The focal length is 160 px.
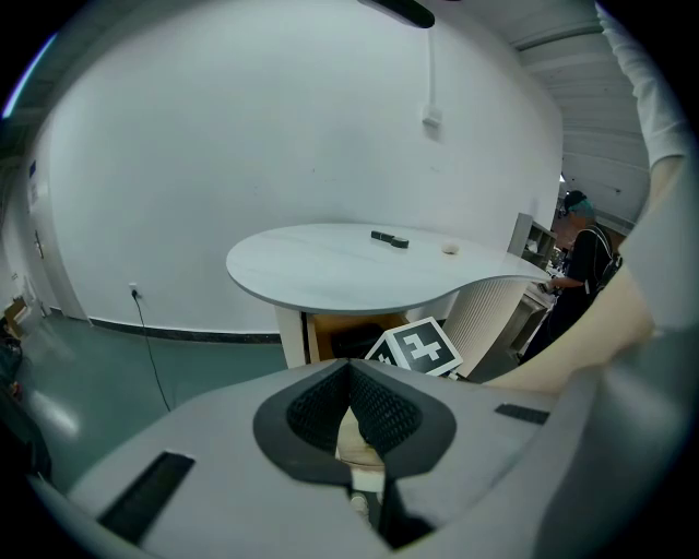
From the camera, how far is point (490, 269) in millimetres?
368

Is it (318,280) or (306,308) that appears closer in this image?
(306,308)

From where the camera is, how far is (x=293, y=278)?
23.1 centimetres

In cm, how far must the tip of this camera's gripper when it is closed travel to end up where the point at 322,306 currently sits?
8.4

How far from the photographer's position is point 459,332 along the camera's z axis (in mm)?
719

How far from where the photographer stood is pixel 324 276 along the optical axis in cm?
24.5

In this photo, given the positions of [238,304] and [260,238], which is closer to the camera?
[260,238]

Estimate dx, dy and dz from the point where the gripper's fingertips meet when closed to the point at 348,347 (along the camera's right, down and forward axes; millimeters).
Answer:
(-8, 92, 227)

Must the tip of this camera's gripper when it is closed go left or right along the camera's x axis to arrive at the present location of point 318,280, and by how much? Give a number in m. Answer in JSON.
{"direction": "left", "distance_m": 0.052}

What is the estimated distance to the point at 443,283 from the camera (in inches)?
10.17

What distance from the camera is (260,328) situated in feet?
3.078

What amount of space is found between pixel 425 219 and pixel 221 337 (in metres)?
1.455

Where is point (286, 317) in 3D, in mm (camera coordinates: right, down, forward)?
(-140, 84, 353)

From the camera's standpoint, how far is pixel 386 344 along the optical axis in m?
0.169

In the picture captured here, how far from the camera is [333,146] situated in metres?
0.571

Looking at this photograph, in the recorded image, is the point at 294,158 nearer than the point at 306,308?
No

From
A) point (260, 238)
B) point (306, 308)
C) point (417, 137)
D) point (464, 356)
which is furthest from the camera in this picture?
point (464, 356)

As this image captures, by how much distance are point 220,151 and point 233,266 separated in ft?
2.172

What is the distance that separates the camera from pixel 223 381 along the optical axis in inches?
29.36

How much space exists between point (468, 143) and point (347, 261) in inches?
38.95

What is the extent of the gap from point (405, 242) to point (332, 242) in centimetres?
19.4

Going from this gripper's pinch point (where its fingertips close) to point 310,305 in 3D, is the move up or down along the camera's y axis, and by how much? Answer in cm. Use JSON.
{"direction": "up", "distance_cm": 2.5}

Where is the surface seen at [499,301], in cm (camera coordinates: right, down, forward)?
(63.1, 9.4, 54.8)

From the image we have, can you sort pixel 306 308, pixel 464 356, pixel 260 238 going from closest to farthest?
pixel 306 308
pixel 260 238
pixel 464 356

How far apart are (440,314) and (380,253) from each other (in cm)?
107.3

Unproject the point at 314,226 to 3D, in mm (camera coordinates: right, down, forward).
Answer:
(-131, -200, 596)

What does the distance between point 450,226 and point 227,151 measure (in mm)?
1148
